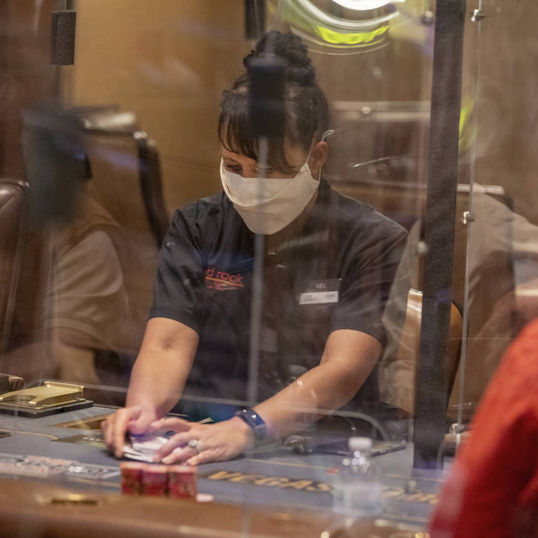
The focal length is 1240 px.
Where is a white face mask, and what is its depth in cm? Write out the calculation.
Location: (269, 197)
Edges: (231, 201), (318, 187)
Size in pixels = √((318 - 231)² + (201 - 187)²) = 88 px
Real size ≈ 16.0 cm
Distance from the camera = focal length × real size / size in pixels = 1240 × 16.0 / 88 = 225.5 cm
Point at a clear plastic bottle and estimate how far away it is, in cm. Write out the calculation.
Location: (358, 482)
Edges: (356, 515), (360, 436)
Size in pixels = √((360 - 356)² + (515 - 436)²) = 79 px
Real size ≈ 12.1 cm
Distance from the camera = focal length × real size / size in pixels = 1240 × 12.1 / 79 = 189.9 cm
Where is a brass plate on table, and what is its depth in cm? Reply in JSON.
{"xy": [40, 400], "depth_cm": 239.8}
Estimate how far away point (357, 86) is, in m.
2.48
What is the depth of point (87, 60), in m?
3.07
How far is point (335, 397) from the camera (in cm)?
216.2
